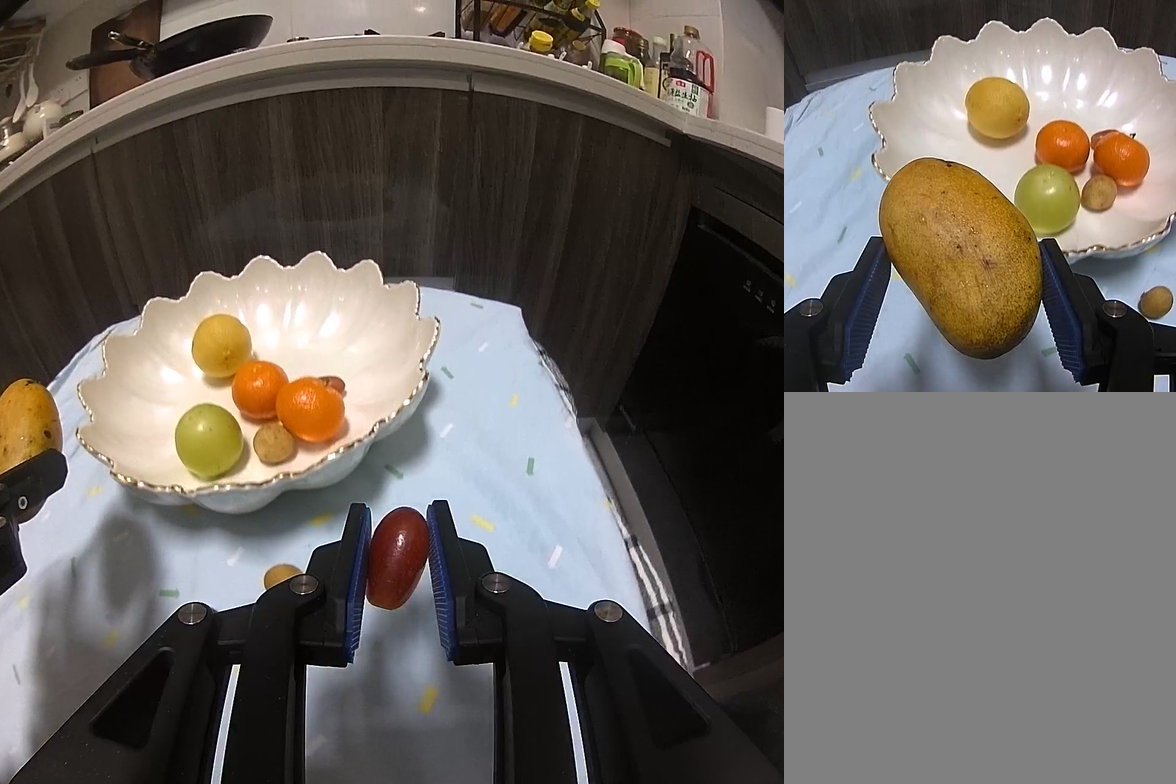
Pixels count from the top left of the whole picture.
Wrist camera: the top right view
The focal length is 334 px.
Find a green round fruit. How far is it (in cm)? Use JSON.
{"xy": [1046, 198], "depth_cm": 21.3}
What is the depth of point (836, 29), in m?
0.51
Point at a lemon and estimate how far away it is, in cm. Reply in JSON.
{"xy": [997, 108], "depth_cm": 27.2}
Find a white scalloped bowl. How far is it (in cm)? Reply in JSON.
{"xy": [1172, 117], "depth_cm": 25.6}
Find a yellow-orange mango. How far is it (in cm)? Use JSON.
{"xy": [964, 258], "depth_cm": 9.8}
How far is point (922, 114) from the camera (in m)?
0.30
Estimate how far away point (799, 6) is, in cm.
46.2
